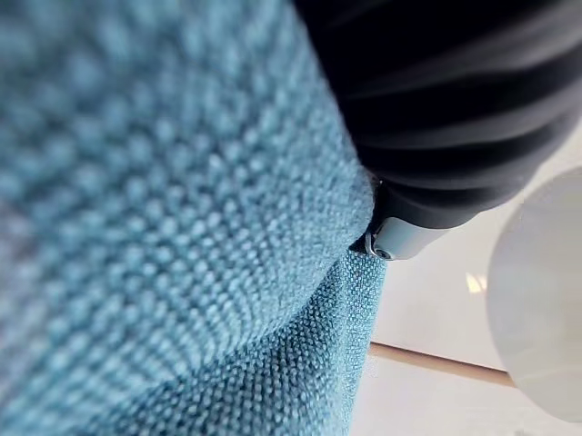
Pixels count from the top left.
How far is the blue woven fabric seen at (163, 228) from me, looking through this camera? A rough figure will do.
From the viewpoint of this photo, the blue woven fabric seen at (163, 228) is 46 mm away.
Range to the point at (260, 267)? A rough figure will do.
The camera sees the point at (260, 267) at a depth of 67 mm.
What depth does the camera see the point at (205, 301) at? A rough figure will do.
Looking through the camera, the point at (205, 301) is about 58 mm away.
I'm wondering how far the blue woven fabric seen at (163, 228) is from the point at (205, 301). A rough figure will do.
Taking depth into account, the point at (205, 301) and the blue woven fabric seen at (163, 228) are 20 mm apart.
